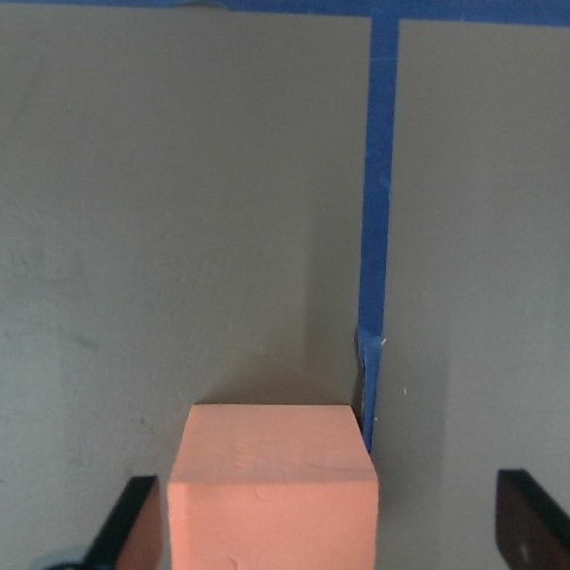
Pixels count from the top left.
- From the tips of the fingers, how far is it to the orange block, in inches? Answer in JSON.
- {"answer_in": 0.7}
